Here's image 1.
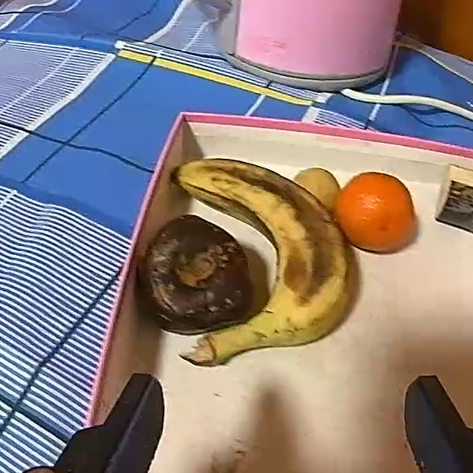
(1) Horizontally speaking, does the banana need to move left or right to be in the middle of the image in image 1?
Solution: left
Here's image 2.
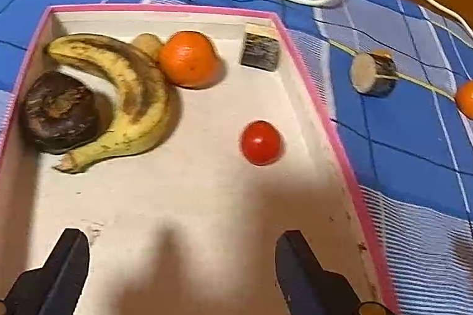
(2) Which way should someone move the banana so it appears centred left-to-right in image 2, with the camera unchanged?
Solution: right
